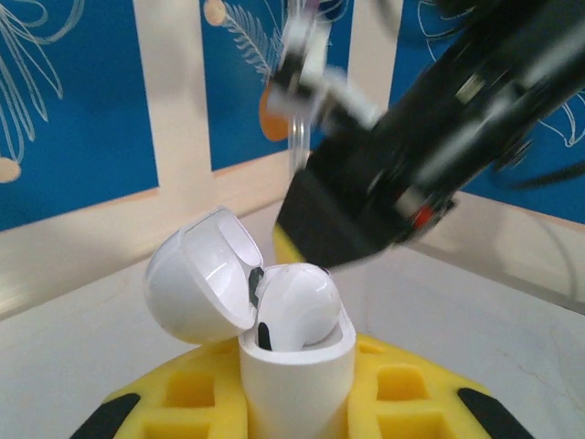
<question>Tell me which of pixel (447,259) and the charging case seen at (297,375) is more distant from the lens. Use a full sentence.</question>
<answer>Between pixel (447,259) and the charging case seen at (297,375), the object deeper in the scene is pixel (447,259).</answer>
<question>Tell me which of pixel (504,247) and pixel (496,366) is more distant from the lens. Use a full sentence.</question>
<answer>Between pixel (504,247) and pixel (496,366), the object deeper in the scene is pixel (504,247).</answer>
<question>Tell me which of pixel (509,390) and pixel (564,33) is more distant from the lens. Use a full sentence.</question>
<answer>Between pixel (509,390) and pixel (564,33), the object deeper in the scene is pixel (509,390).</answer>
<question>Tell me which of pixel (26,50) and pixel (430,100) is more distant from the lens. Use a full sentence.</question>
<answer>Between pixel (26,50) and pixel (430,100), the object deeper in the scene is pixel (26,50).</answer>
